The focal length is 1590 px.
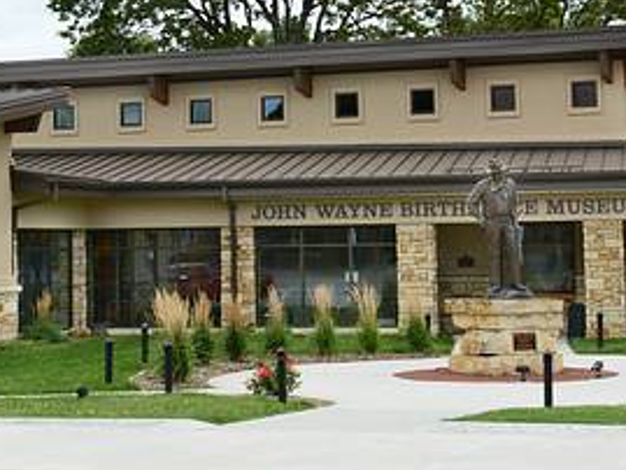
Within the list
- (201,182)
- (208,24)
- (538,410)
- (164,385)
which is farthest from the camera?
(208,24)

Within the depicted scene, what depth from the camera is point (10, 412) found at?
1776 centimetres

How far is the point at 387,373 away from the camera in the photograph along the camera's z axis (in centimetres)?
2464

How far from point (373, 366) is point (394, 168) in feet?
32.7

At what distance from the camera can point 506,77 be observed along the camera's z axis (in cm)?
3849

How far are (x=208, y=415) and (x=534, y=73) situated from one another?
74.3 feet

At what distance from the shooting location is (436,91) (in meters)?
38.9

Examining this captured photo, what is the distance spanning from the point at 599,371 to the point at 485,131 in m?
15.3

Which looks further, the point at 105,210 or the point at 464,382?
the point at 105,210

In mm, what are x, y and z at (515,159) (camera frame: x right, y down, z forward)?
(4516, -1700, 36043)

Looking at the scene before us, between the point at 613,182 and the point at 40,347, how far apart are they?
39.8 feet

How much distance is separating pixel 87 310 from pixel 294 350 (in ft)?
28.9

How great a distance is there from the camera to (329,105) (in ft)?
130

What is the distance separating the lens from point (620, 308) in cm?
3382

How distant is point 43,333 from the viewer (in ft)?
106

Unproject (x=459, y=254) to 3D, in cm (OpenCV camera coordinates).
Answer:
(354, 47, 3901)

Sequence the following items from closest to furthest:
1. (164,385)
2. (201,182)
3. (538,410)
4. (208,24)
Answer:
(538,410) < (164,385) < (201,182) < (208,24)

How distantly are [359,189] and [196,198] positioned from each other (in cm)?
388

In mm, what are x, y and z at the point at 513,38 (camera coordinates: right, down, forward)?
(4691, -4630, 37751)

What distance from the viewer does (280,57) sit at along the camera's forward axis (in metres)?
39.1

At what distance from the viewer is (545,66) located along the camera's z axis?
1506 inches

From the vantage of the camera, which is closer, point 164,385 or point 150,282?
point 164,385

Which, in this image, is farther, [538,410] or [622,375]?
[622,375]
